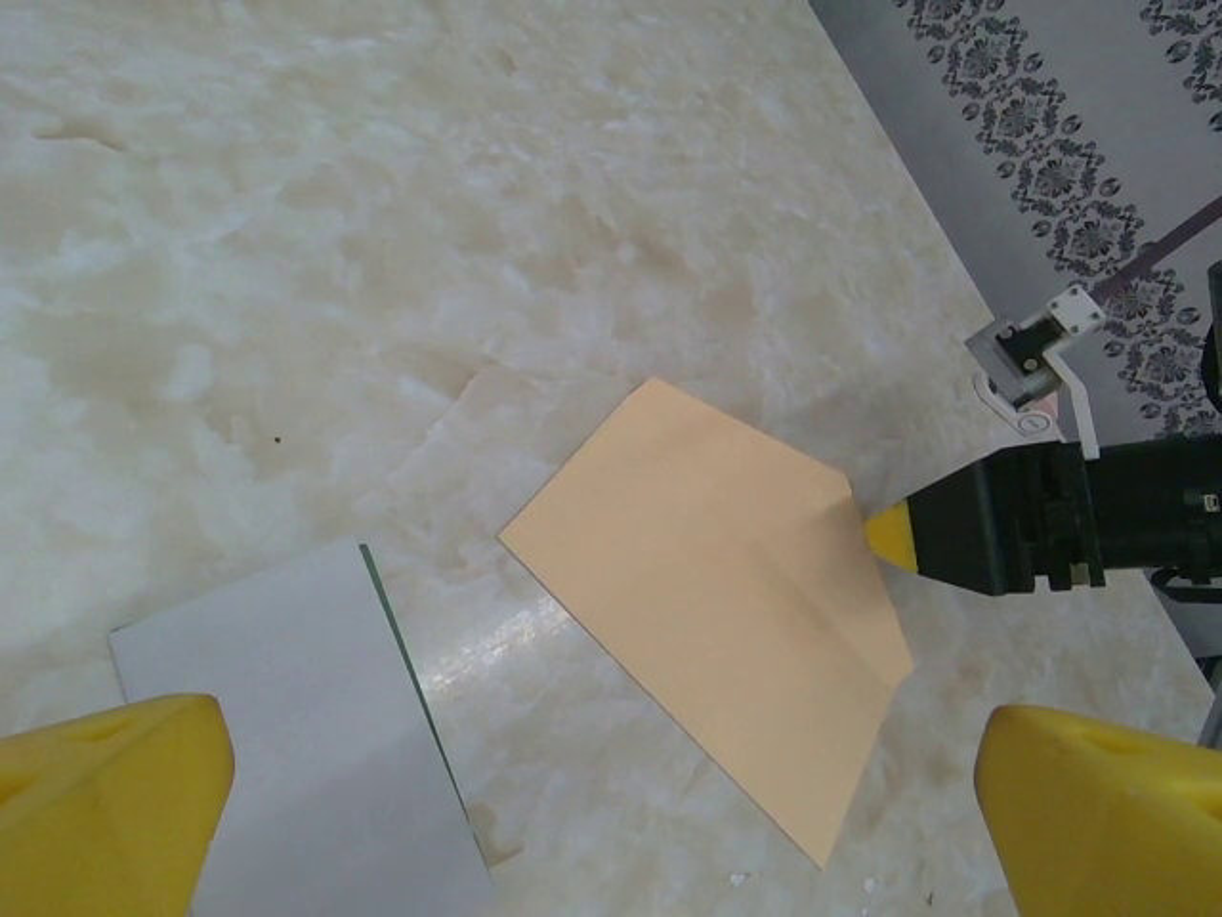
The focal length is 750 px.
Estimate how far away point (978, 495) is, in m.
0.324
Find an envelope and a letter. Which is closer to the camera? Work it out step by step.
Envelope: at (707, 575), depth: about 37.4 cm
Letter: at (289, 747), depth: about 25.4 cm
Depths: 25.4 < 37.4
Closer: letter
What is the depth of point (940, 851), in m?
0.391
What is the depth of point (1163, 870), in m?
0.066
